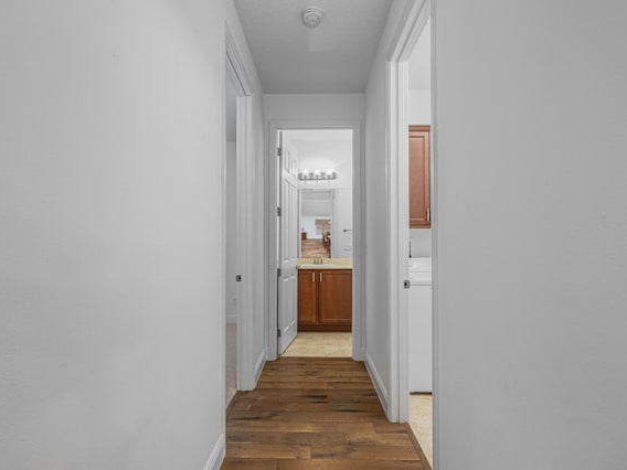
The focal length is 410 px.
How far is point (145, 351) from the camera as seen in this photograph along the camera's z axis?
1.23m

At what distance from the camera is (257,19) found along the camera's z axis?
2.71m

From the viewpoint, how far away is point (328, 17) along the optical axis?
2685mm

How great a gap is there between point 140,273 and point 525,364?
1.04 metres

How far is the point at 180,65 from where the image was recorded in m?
1.54

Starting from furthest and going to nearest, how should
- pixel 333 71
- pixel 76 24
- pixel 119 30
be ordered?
pixel 333 71
pixel 119 30
pixel 76 24

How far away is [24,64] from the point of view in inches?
28.3

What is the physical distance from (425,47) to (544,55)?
7.93 ft

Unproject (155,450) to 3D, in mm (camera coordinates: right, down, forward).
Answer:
(-508, 692, 1312)

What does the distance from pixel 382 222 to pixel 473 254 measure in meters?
1.73

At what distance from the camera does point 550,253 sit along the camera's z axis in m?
0.85

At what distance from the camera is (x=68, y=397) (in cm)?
85

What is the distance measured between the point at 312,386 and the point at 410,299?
1.07m

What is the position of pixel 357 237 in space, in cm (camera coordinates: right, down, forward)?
(43, 3, 400)

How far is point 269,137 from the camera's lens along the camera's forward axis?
4.04 metres

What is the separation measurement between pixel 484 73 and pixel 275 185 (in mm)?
3003

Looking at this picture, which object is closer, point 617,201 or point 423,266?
point 617,201

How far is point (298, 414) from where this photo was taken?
2.79 meters

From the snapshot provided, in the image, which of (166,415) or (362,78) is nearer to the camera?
(166,415)

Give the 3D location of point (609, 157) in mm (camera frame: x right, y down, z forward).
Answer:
(491, -129, 675)

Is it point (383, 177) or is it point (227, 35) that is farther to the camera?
point (383, 177)

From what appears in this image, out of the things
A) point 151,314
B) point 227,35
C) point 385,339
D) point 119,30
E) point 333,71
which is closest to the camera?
point 119,30

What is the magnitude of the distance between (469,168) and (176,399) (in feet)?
4.29
